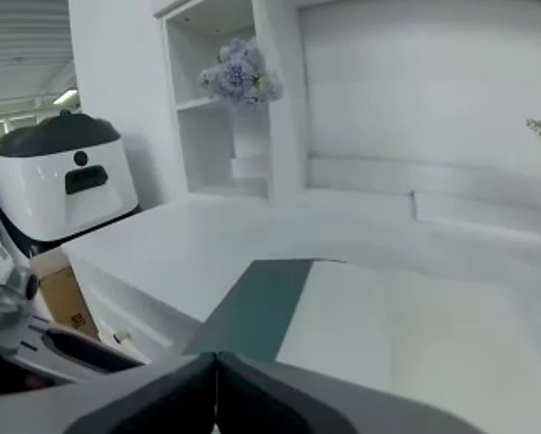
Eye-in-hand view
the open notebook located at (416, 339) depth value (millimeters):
200
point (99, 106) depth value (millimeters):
1161
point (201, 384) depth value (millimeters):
85
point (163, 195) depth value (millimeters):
1115
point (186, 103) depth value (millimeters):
601
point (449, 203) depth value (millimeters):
530
